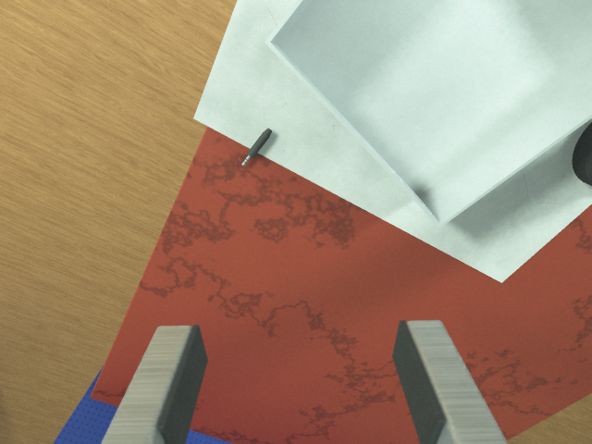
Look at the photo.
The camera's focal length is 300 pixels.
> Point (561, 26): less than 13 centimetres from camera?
No
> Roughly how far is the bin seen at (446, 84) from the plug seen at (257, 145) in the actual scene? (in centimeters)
18.6 centimetres
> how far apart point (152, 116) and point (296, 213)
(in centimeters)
112.1 centimetres
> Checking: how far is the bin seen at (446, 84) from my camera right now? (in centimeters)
28.0 centimetres
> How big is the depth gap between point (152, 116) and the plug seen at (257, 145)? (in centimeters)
91.2 centimetres
